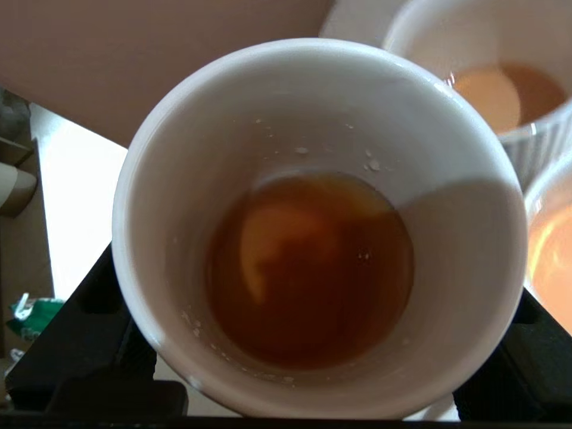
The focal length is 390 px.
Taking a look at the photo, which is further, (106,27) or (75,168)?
(75,168)

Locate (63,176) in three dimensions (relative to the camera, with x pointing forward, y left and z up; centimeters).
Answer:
(171.3, 102.2, 17.6)

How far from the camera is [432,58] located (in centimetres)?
23.4

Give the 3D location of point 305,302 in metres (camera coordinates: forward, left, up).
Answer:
(0.143, -0.007, -0.032)

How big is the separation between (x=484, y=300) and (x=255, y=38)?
0.418 m

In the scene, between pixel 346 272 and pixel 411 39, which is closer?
pixel 346 272

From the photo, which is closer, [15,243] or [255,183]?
[255,183]

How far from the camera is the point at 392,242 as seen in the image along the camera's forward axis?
13.5cm

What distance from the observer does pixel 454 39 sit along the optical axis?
0.235m

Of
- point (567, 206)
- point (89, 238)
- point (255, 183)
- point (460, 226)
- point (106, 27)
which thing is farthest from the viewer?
point (89, 238)

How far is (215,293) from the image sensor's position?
0.140 meters

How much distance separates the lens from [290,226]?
14.7 centimetres

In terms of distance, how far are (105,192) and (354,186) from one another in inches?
63.91

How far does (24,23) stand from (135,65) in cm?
10.7

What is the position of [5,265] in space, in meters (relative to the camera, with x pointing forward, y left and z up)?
(1.764, 1.351, -0.245)

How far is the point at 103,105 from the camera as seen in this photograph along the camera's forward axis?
1.427 feet

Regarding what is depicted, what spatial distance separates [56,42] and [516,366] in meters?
0.425

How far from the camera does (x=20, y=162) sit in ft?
6.062

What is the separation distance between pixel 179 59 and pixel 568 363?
43.3 cm

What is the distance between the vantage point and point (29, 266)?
168.7cm

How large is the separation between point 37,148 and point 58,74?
179.1cm

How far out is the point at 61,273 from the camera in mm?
1584

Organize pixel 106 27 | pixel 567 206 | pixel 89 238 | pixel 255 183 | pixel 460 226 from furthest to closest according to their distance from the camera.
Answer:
pixel 89 238 → pixel 106 27 → pixel 567 206 → pixel 255 183 → pixel 460 226
